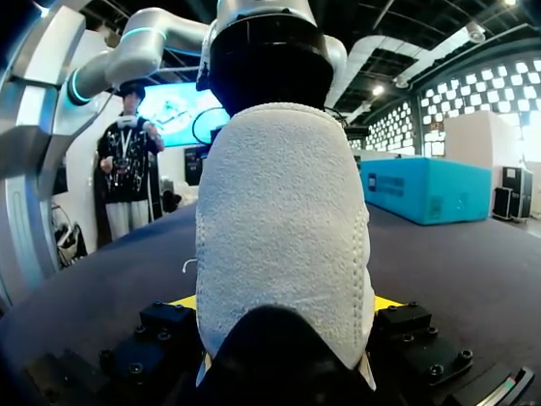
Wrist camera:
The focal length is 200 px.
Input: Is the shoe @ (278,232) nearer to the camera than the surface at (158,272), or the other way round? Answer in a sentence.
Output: Of the surface at (158,272) and the shoe @ (278,232), the one in front from the camera's view is the shoe @ (278,232).
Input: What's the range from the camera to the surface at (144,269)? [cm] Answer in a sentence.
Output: The surface at (144,269) appears at a camera distance of 21.8 cm.
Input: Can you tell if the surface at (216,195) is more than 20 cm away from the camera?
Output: nope
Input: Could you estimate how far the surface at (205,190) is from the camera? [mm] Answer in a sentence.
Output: Relative to the camera, the surface at (205,190) sits at a depth of 68 mm.
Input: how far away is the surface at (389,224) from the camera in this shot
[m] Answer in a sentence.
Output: In camera coordinates, the surface at (389,224) has a depth of 0.358 m.
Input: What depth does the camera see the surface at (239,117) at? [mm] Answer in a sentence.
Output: The range from the camera to the surface at (239,117) is 73 mm.
